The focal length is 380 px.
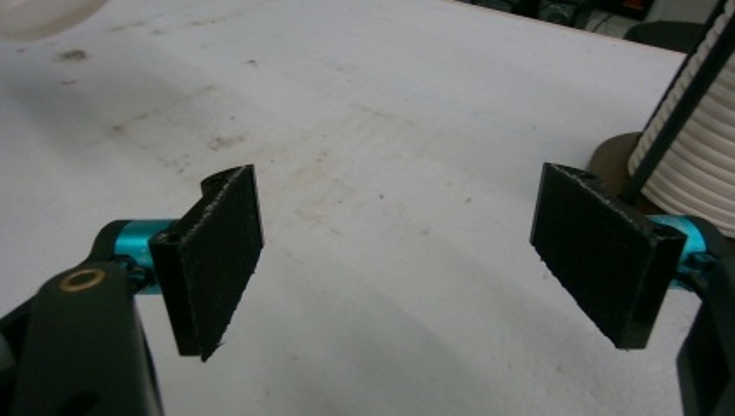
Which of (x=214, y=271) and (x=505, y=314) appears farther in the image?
(x=505, y=314)

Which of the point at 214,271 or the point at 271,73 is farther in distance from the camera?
the point at 271,73

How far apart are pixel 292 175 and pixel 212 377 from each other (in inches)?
4.28

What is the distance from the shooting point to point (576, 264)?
9.1cm

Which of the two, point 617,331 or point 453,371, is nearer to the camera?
point 617,331

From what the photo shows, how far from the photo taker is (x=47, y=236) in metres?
0.18

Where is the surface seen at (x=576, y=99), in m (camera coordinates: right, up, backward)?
(0.149, 0.077, -0.268)

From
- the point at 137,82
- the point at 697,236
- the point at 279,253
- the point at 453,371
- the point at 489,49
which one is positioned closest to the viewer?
the point at 697,236

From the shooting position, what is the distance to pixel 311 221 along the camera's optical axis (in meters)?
0.18

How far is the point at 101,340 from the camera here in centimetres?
5.1

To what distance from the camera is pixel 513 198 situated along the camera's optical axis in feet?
0.64

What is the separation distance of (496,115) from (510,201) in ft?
0.28

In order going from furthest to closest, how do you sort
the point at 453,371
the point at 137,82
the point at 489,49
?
the point at 489,49
the point at 137,82
the point at 453,371

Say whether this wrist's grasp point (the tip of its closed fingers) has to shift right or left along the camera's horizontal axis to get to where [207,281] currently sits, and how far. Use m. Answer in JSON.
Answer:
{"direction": "left", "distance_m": 0.042}

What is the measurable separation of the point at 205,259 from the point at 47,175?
197mm

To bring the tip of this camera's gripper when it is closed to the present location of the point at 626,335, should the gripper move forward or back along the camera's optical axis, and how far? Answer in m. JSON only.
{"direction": "back", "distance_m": 0.036}

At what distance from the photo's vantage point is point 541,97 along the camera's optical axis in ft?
0.88

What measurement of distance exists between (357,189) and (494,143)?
0.09 m

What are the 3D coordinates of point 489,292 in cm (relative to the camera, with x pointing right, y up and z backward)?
(5.0, -3.5, -15.4)

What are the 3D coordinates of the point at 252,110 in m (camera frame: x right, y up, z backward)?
(-0.079, 0.066, -0.257)

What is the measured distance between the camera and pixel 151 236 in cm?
7.8

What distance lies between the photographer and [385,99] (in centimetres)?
26.7

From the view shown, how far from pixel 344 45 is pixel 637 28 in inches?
39.42

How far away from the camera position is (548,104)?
0.26 metres

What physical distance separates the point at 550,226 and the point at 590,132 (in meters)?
0.17

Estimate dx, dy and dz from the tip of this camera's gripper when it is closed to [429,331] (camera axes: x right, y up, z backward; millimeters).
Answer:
(14, -41, -30)

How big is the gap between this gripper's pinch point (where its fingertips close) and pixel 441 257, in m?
0.06
